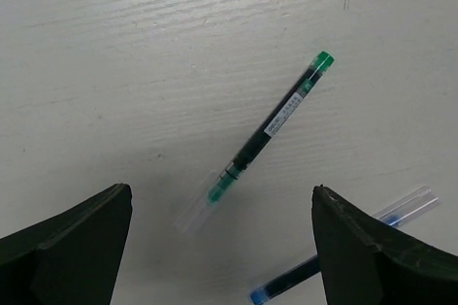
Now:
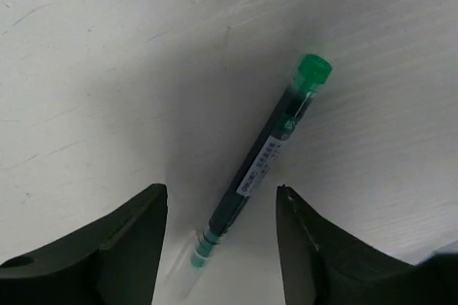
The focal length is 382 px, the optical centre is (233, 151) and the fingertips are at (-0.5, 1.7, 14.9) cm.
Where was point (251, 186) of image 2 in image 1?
[275, 127]
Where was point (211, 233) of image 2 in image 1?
[234, 168]
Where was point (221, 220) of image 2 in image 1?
[246, 156]
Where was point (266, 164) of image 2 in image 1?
[288, 112]
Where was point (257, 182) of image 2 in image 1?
[279, 125]
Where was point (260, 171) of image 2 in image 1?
[283, 117]
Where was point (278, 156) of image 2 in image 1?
[296, 108]
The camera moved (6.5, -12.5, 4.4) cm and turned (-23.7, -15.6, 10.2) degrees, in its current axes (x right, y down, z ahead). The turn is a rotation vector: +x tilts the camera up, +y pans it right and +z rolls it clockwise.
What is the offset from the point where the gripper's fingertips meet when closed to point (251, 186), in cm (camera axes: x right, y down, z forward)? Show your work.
Match in image 1: (275, 127)
Lens distortion: small
Without the rotation = (275, 127) rotated by (23.7, 15.6, -10.2) degrees = (379, -75)
Parallax in y = -75 − 186 = -261 px
Pixels from centre = -75 − 151 = -226 px
Depth = (focal length × move down − pixels from centre × move ahead) / parallax = (382 × (-12.5) − (-226) × 4.4) / (-261) = (-4775 − (-994.4)) / (-261) = -3780.6 / (-261) = 14.5 cm
Right of the camera = (x − centre x) × depth / focal length = (251 − 233) × 14.5 / 382 = 0.7 cm
Down from the camera = (y − centre y) × depth / focal length = (186 − 151) × 14.5 / 382 = 1.3 cm
From the fingertips = (right, down, depth) − fingertips = (0.7, 1.3, 14.5) − (-0.5, 1.7, 14.9) = (1.2, -0.4, -0.4) cm
Between the fingers? yes
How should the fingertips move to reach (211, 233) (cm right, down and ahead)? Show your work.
Match in image 1: (234, 168)
Lens distortion: small
Without the rotation = (234, 168) rotated by (23.7, 15.6, -10.2) degrees = (334, -10)
Parallax in y = -10 − 233 = -243 px
Pixels from centre = -10 − 151 = -161 px
Depth = (focal length × move down − pixels from centre × move ahead) / parallax = (382 × (-12.5) − (-161) × 4.4) / (-243) = (-4775 − (-708.4)) / (-243) = -4066.6 / (-243) = 16.7 cm
Right of the camera = (x − centre x) × depth / focal length = (211 − 233) × 16.7 / 382 = -1.0 cm
Down from the camera = (y − centre y) × depth / focal length = (233 − 151) × 16.7 / 382 = 3.6 cm
From the fingertips = (right, down, depth) − fingertips = (-1.0, 3.6, 16.7) − (-0.5, 1.7, 14.9) = (-0.5, 1.9, 1.8) cm
Between the fingers? no
